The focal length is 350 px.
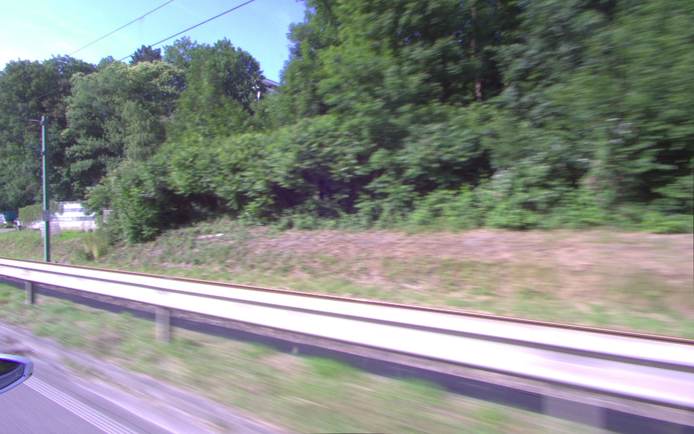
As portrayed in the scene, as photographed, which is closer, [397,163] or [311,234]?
[397,163]

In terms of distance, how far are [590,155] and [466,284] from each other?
6.44 m

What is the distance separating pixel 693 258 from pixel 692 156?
11.2 feet

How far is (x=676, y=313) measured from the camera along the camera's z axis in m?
7.51

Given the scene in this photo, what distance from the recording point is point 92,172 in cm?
6589

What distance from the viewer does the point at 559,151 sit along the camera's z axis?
1120 centimetres

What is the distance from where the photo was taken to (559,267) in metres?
9.68

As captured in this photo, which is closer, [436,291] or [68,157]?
[436,291]

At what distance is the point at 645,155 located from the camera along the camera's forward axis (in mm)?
10358

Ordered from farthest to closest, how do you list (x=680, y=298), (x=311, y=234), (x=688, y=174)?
(x=311, y=234) > (x=688, y=174) > (x=680, y=298)

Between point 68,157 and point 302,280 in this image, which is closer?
point 302,280

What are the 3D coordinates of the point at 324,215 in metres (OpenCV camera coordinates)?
(-1.08, -0.40, 17.04)

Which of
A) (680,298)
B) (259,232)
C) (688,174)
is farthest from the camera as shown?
(259,232)

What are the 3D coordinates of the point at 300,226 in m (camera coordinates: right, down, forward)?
(-2.22, 0.13, 16.83)

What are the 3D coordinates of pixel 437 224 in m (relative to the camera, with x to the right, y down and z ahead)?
(3.44, 0.02, 13.49)

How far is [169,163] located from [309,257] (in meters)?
11.8

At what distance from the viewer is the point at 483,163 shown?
51.6ft

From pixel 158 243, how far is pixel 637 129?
21.8 metres

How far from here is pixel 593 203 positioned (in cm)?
1105

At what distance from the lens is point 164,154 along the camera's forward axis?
20.5m

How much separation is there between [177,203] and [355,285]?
15.8 metres

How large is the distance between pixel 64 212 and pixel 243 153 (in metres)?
31.3

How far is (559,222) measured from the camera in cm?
1135
